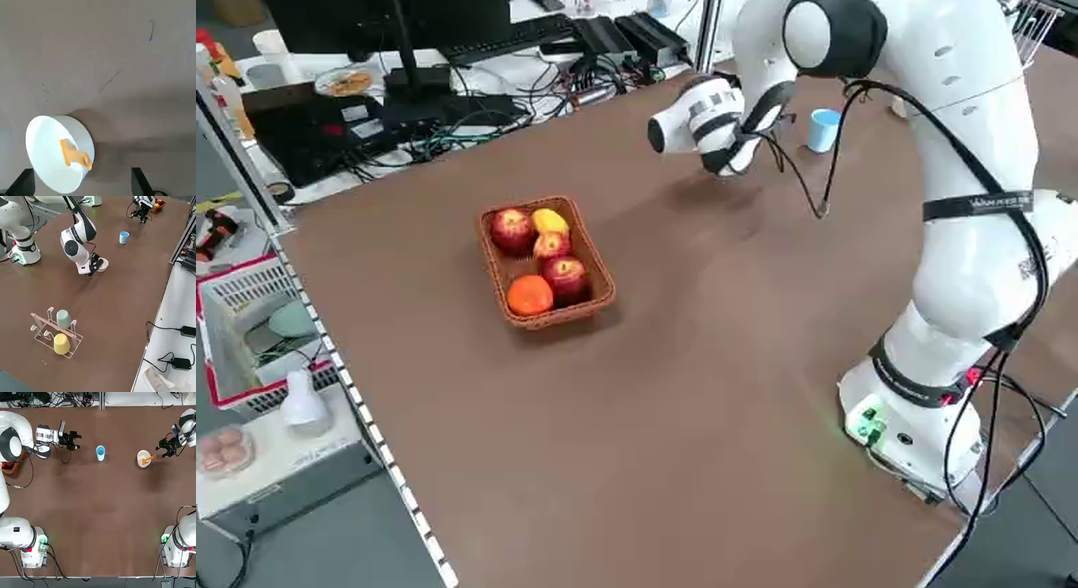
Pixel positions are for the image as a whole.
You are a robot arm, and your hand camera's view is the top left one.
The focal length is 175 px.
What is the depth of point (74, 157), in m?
0.233
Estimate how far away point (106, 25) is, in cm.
21.1
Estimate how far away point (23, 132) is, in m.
0.371
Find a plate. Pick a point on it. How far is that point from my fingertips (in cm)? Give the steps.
Where the fingertips would meet: pixel (84, 170), depth ≈ 15.6 cm
Plate: pixel (59, 153), depth ≈ 30.1 cm
Ahead = object depth - fingertip depth = 30.1 - 15.6 = 14.5 cm
Right of the fingertips ≈ -5.0 cm
Down from the fingertips ≈ 2.3 cm
Straight-line distance = √(ahead² + right² + down²) = √(14.5² + (-5.0)² + 2.3²) = 15.5 cm
